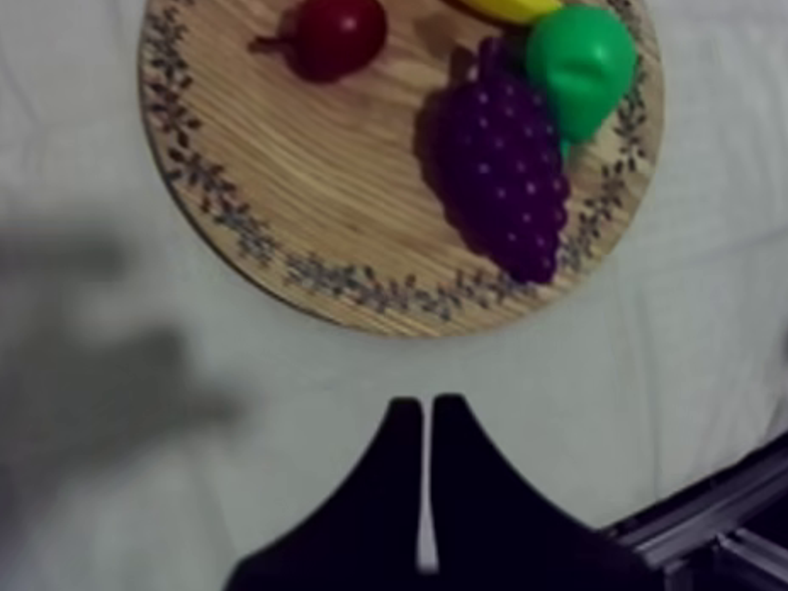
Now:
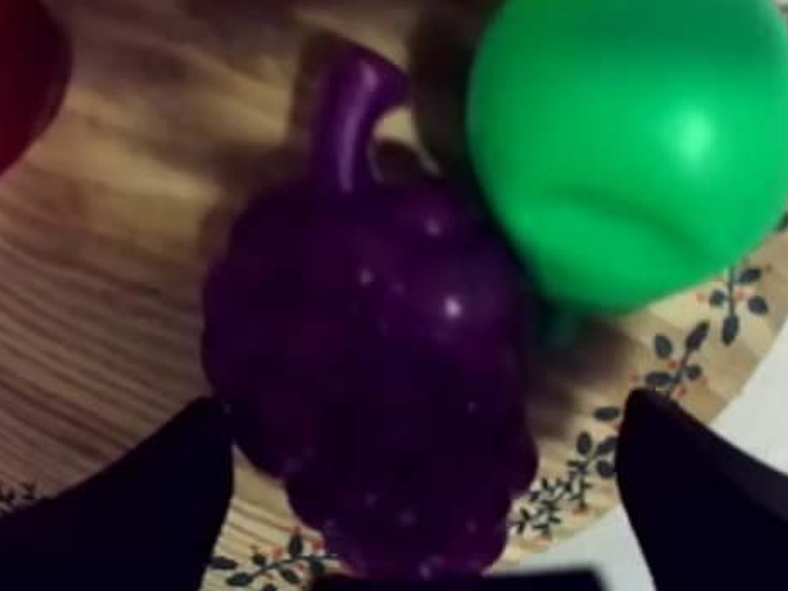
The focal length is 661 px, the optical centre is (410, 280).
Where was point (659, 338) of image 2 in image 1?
[603, 167]
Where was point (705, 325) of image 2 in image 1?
[620, 162]
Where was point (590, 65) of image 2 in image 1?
[568, 29]
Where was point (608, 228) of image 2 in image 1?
[580, 77]
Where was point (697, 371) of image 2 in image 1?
[622, 183]
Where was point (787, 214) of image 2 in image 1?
[642, 115]
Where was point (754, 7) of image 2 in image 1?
[609, 14]
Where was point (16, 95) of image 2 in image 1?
[383, 35]
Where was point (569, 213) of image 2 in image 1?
[568, 73]
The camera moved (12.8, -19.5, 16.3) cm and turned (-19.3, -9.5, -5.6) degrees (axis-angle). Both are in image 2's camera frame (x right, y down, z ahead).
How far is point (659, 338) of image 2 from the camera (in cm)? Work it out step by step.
Same point in image 1: (603, 167)
Lens distortion: too large to triangulate
Depth by eye: about 16.7 cm
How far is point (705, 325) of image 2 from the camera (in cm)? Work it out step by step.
Same point in image 1: (620, 162)
Lens distortion: too large to triangulate
Depth by eye: about 16.6 cm
